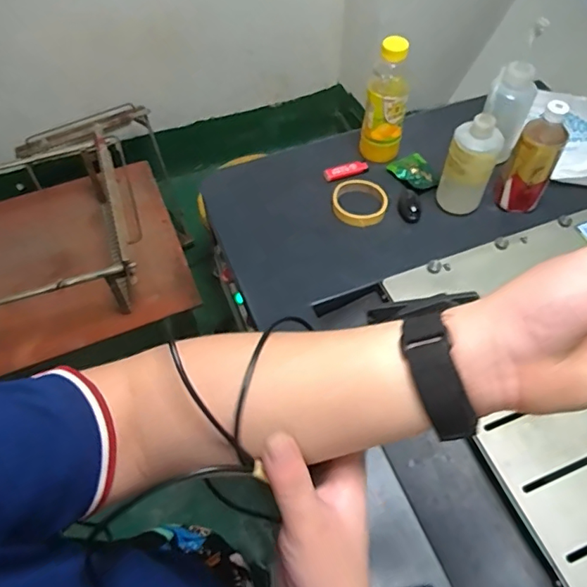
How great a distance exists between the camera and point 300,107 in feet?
6.895

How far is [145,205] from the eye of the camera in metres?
1.328

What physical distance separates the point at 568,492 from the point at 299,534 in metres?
0.458

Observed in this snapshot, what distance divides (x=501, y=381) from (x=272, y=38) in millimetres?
1890

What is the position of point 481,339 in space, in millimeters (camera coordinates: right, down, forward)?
(95, 23, 255)

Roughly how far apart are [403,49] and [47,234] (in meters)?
0.975

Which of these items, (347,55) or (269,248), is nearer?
(269,248)

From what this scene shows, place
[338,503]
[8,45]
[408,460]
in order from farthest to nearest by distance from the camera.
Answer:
[8,45]
[408,460]
[338,503]

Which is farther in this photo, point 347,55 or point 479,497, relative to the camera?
point 347,55

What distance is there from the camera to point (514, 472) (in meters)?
0.608

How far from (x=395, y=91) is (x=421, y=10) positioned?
1.181 metres

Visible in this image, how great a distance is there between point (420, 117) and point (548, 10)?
35.9cm

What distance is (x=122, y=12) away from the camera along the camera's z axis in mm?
1639

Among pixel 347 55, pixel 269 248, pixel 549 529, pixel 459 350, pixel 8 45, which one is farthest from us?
pixel 347 55

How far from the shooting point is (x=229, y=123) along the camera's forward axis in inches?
81.10

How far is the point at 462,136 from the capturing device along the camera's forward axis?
0.758m

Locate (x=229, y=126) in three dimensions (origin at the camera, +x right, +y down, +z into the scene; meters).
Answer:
(-0.259, -0.680, 2.067)

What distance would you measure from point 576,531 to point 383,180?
0.592 meters

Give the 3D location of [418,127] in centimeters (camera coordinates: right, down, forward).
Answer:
(25.2, -33.5, 102.4)

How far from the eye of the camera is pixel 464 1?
177.3 cm

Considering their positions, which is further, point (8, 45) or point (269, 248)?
point (8, 45)

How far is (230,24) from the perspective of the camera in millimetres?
1776

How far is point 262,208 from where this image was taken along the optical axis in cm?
95.1
